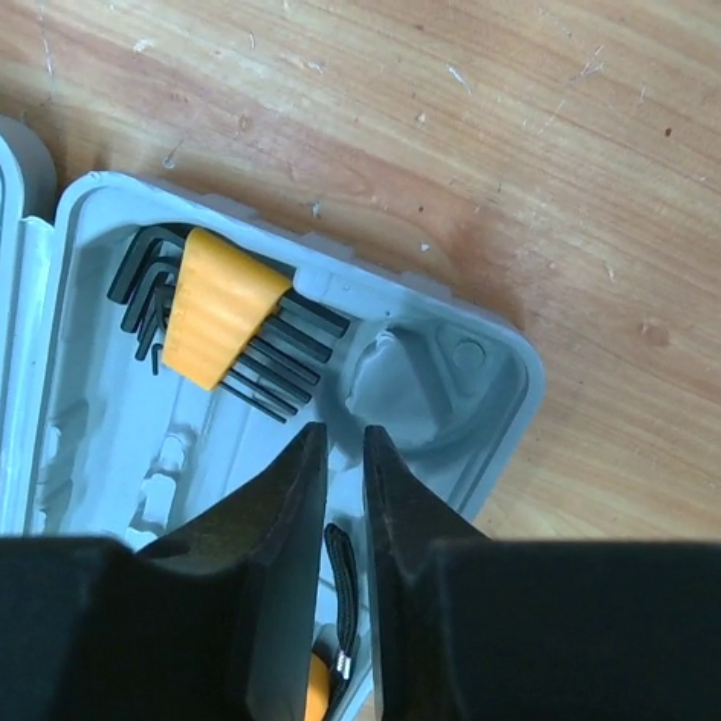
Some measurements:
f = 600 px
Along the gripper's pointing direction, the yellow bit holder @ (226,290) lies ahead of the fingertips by 2.5 cm.
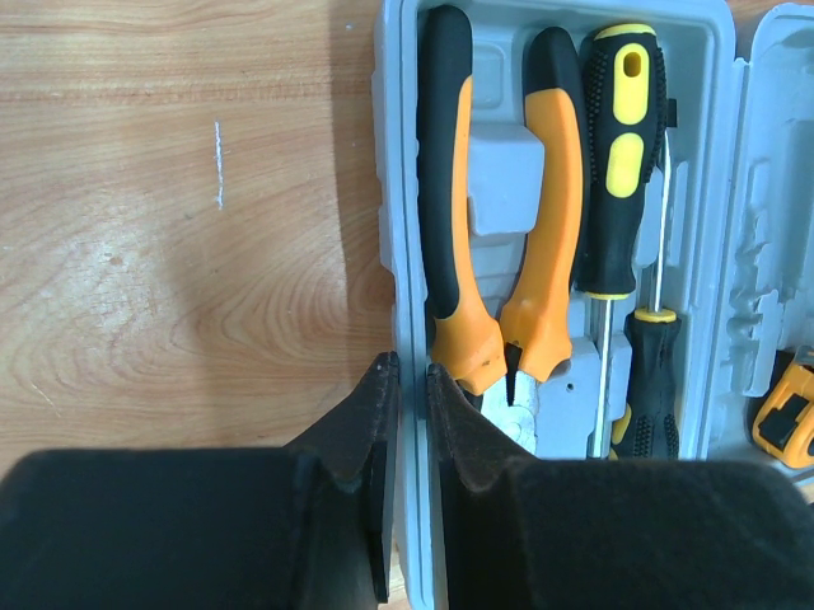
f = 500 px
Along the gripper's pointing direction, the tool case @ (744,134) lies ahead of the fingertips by 7.7 cm.
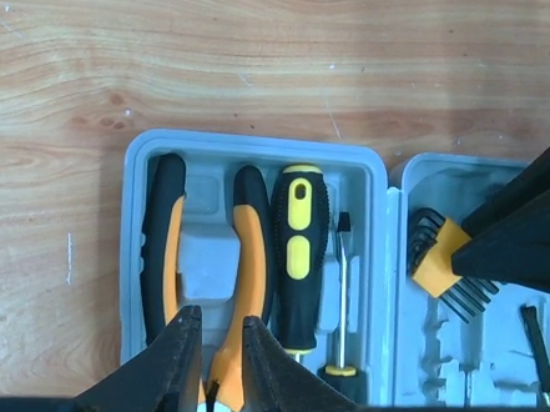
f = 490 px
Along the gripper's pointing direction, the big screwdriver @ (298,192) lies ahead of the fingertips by 7.8 cm.
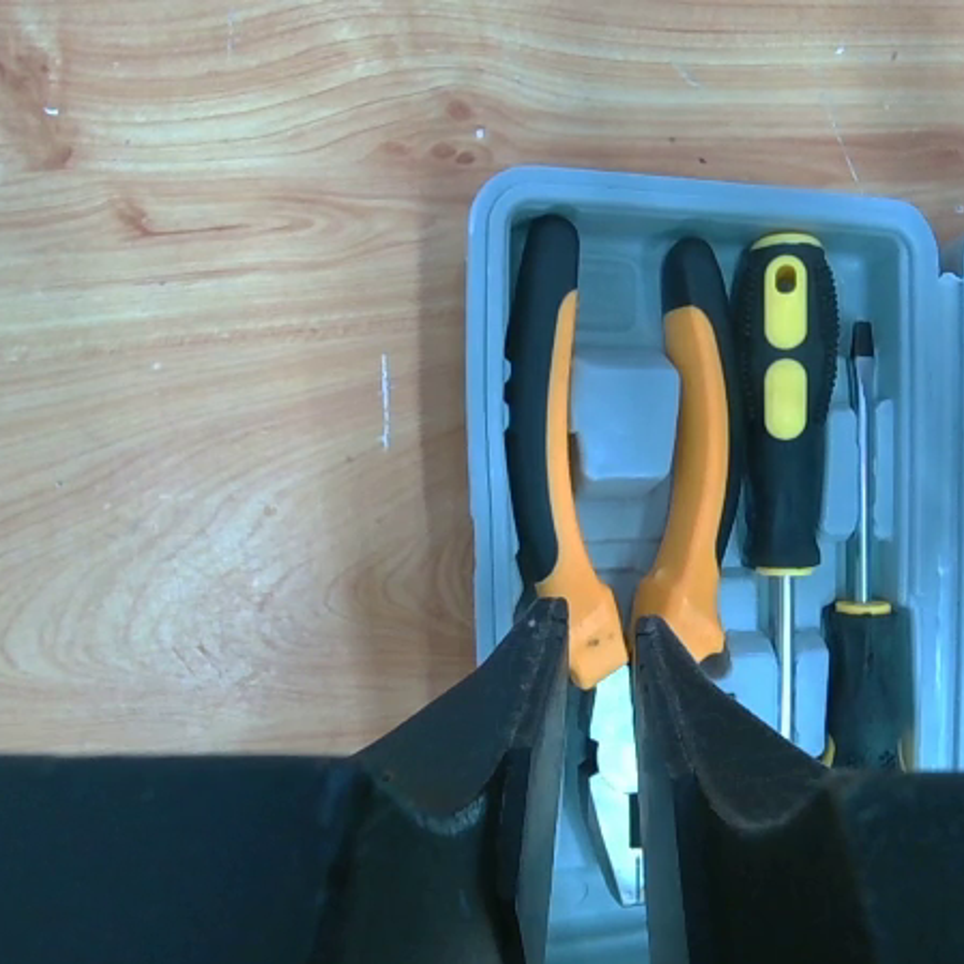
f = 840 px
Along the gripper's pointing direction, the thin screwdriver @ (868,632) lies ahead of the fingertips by 3.7 cm.
